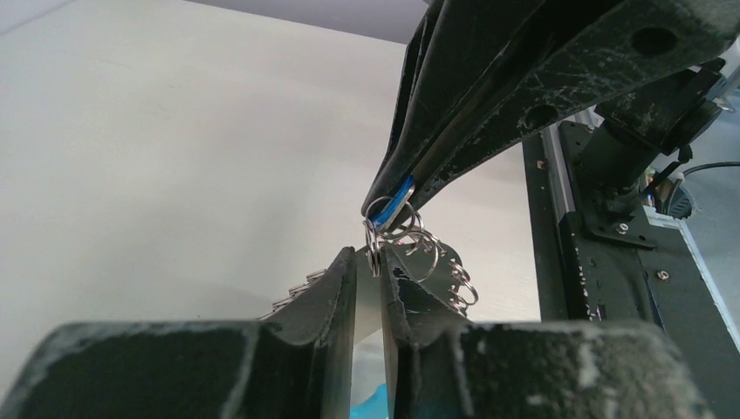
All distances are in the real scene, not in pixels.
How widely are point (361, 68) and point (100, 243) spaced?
15.59 inches

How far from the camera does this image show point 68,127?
0.40 m

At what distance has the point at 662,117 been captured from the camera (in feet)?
1.05

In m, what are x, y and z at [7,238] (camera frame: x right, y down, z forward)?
(-0.297, 0.021, 0.302)

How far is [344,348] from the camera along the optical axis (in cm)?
8.8

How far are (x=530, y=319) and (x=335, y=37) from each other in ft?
1.68

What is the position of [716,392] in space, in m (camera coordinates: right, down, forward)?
(0.253, 0.132, 0.276)

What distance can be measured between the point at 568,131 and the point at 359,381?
394 mm

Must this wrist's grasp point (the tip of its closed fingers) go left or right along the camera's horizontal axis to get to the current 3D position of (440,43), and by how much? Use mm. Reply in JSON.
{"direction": "right", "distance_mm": 20}

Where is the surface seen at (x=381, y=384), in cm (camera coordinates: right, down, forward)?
(0.6, 11.8, 25.8)

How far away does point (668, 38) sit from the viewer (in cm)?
7.5

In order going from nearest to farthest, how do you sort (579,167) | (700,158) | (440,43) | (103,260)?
(440,43), (103,260), (579,167), (700,158)

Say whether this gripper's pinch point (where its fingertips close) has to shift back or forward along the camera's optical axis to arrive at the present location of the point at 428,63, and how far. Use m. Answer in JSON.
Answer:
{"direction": "back", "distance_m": 0.044}

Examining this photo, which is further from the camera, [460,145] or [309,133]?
[309,133]

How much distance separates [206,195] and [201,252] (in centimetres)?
6.7

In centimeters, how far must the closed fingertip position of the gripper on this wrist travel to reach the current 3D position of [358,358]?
14.7

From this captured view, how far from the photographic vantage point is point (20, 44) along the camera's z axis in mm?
491

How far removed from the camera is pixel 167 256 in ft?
1.01

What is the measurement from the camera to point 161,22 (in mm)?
577

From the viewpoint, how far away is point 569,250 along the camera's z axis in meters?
0.36

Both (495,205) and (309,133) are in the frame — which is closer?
(495,205)

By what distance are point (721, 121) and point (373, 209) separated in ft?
2.21

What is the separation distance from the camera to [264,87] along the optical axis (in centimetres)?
48.8

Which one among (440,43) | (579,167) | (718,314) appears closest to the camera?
(440,43)

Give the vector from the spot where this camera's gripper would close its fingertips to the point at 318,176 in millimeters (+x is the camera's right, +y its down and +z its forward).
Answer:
(-55, -54, 238)

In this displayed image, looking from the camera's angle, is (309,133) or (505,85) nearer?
(505,85)

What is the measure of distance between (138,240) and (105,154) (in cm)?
12.6
